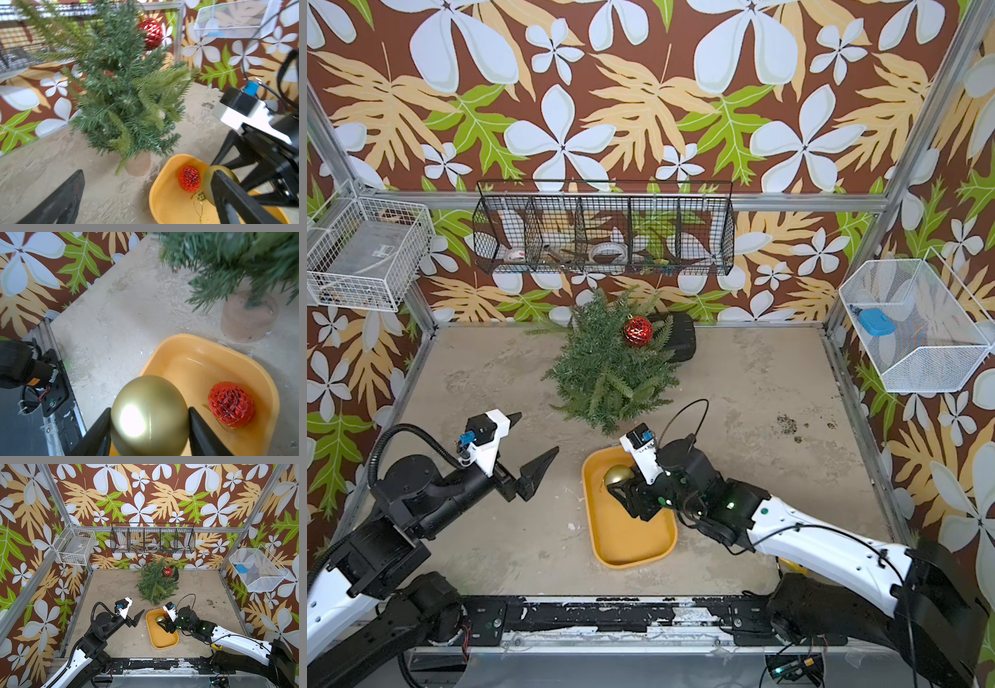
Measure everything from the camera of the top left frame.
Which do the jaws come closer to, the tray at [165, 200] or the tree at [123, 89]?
tree
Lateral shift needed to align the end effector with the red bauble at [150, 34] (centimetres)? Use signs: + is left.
-0.2
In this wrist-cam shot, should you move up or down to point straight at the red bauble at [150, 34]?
up
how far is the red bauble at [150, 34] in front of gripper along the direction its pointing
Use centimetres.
20.2
